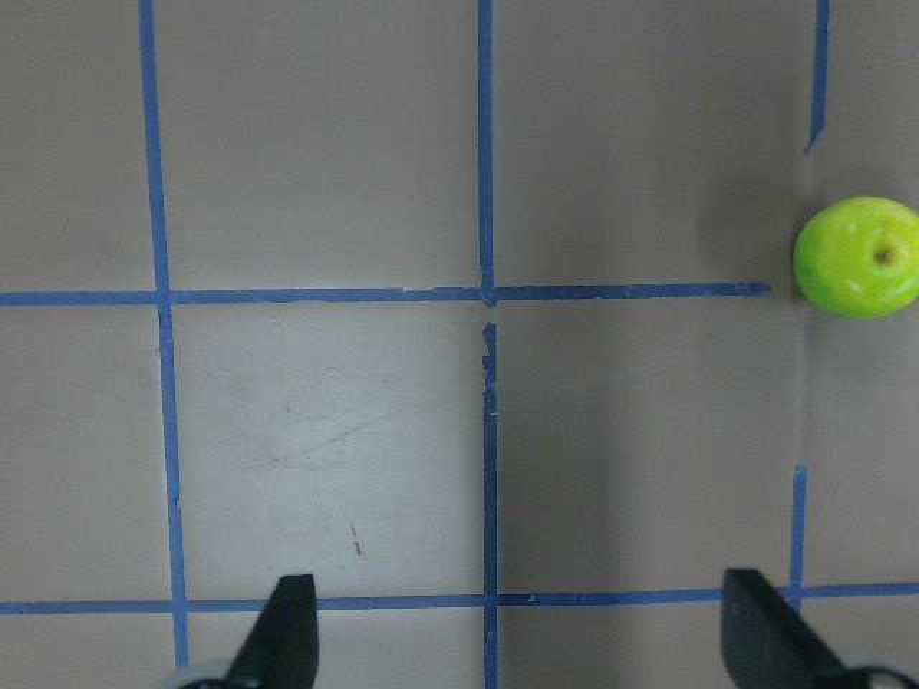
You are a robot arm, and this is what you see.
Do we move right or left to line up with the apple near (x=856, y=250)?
Right
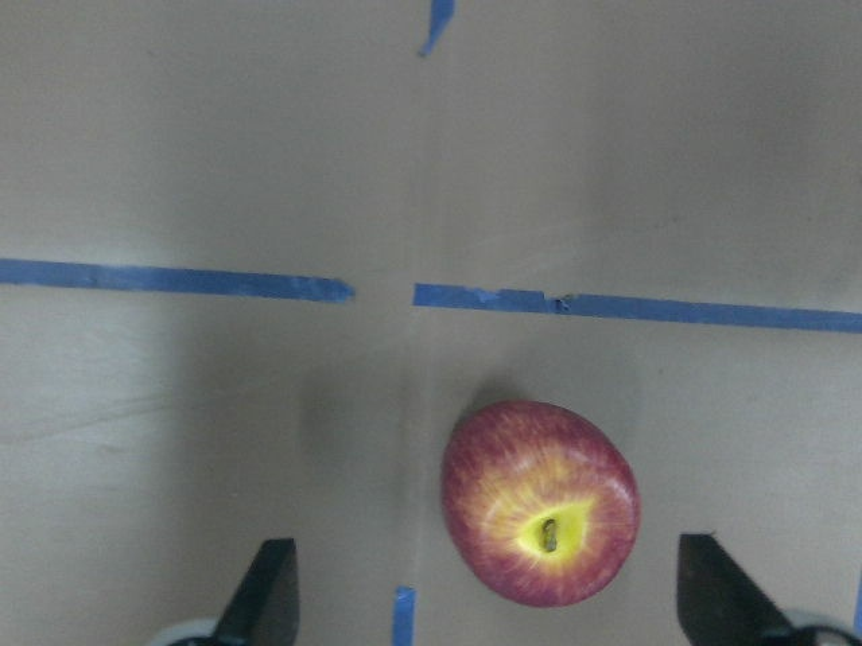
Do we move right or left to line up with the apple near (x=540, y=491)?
Right
